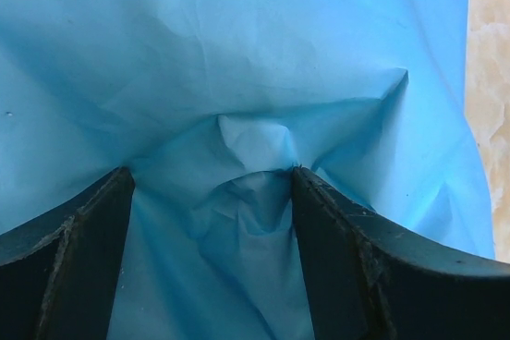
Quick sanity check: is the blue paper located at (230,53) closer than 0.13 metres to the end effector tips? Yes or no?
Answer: Yes
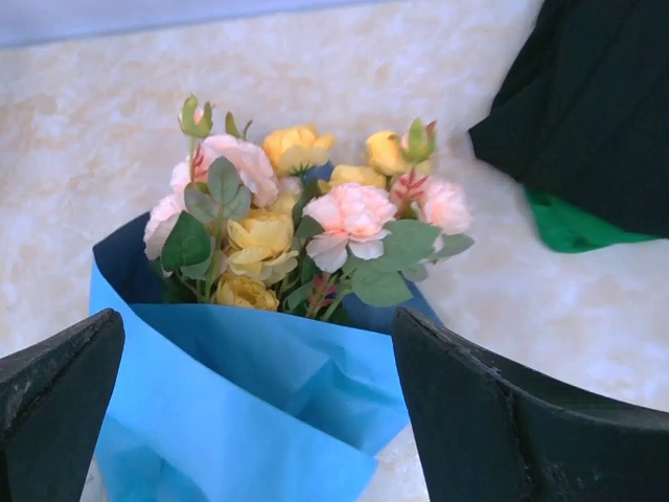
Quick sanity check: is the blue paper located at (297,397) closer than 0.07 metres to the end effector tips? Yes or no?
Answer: No
